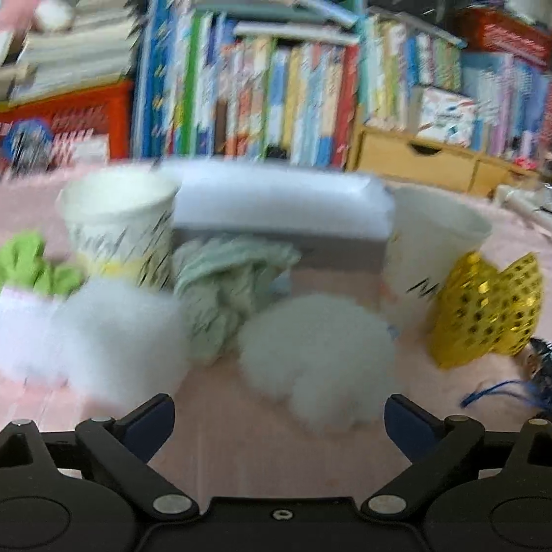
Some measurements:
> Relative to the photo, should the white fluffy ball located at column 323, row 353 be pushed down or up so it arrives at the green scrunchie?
up
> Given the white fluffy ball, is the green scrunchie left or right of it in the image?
left
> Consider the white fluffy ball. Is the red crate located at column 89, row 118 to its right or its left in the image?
left
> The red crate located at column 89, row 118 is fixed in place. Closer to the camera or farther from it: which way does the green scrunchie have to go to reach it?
farther
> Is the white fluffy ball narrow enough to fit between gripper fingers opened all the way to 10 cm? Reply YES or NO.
YES
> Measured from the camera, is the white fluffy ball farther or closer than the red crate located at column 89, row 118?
closer
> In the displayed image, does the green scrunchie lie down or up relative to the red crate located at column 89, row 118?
down
